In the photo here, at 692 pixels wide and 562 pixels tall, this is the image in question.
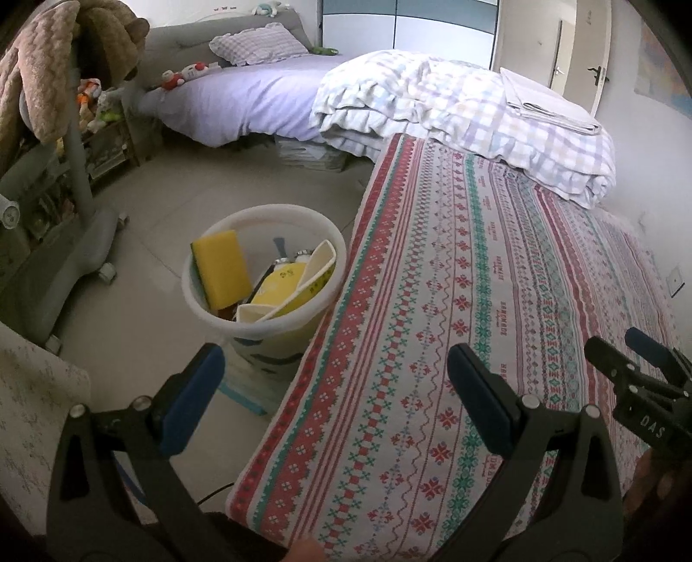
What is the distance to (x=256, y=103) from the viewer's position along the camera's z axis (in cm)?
68.5

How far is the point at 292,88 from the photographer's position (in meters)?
0.618

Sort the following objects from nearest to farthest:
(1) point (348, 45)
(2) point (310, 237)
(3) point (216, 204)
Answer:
1. (2) point (310, 237)
2. (3) point (216, 204)
3. (1) point (348, 45)

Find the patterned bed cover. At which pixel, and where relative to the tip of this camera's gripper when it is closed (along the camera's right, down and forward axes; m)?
[496,325], offset (0.156, 0.016, 0.090)

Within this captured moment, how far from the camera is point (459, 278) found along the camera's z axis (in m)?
0.257

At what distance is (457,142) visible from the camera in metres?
0.416

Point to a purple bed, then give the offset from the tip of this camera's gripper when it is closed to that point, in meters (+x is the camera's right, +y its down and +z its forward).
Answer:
(241,99), offset (-0.308, -0.604, 0.574)

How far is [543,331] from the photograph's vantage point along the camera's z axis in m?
0.214

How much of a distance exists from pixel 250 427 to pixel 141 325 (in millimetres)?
389

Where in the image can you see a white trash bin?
[259,215]

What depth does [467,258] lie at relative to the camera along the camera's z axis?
27.6 centimetres

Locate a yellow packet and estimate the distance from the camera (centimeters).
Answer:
[285, 285], 29.2 centimeters

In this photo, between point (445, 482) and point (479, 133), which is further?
point (479, 133)

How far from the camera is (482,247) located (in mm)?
290

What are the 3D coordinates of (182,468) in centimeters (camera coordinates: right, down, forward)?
(-29.2, 37.4, 34.0)

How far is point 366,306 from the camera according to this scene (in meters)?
0.233

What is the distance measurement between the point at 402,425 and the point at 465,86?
612mm

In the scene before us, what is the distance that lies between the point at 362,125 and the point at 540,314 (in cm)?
48.2

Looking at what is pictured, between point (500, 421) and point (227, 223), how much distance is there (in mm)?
344

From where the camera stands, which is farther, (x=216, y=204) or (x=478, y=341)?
(x=216, y=204)

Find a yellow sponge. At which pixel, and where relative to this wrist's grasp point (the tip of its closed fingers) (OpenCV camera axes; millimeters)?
[222,267], offset (-130, -40, 159)

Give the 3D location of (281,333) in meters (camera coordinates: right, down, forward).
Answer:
(-0.051, 0.058, 0.247)
